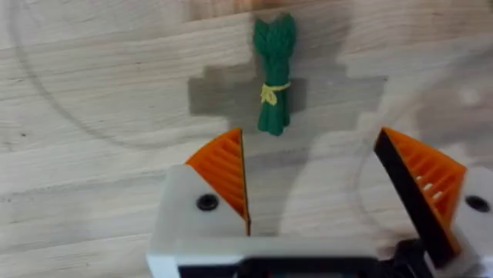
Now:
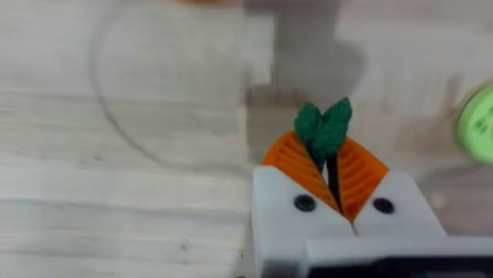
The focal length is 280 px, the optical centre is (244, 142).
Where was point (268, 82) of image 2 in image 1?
out of view
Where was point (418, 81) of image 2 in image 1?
out of view
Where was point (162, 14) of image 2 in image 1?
out of view
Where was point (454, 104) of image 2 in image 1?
out of view
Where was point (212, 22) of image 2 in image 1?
out of view
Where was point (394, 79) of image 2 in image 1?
out of view
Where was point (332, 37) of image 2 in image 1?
out of view
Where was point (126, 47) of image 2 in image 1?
out of view
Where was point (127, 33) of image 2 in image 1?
out of view
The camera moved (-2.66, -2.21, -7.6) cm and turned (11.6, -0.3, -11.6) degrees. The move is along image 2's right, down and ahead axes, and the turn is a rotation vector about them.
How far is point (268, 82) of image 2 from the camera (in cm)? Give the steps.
In image 1: out of view, so can't triangulate
Estimated depth ≈ 31.0 cm
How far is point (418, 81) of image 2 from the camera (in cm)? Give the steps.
In image 1: out of view, so can't triangulate
Estimated depth ≈ 30.8 cm
